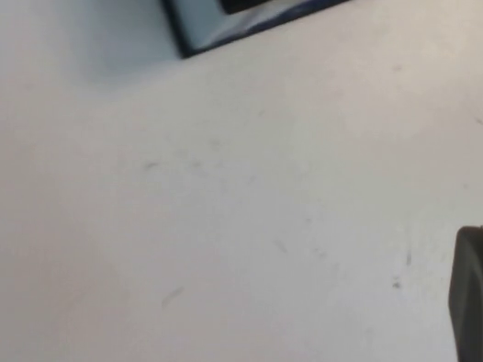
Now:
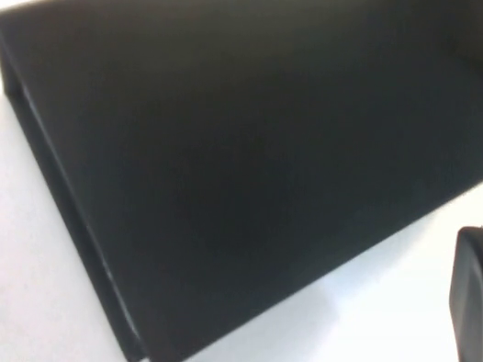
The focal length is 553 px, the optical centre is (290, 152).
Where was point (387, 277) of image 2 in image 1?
[348, 22]
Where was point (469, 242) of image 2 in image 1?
on the gripper
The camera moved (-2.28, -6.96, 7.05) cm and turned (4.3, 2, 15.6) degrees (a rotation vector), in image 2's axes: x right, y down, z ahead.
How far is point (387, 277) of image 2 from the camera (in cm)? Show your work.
In image 1: (348, 22)
Lens distortion: small
With the camera's turn undone = (348, 22) rotated by (-4.3, -2, -15.6) degrees = (297, 57)
Parallax in y = 57 - 277 = -220 px
Pixels from centre = 57 - 152 = -95 px
Depth = (focal length * move down - pixels from centre * move ahead) / parallax = (553 * (-6.96) - (-95) * 7.05) / (-220) = (-3848.88 - (-669.75)) / (-220) = -3179.13 / (-220) = 14.5 cm
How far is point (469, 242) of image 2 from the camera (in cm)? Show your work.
In image 1: it moves with the camera, so can't triangulate
Depth ≈ 10.7 cm
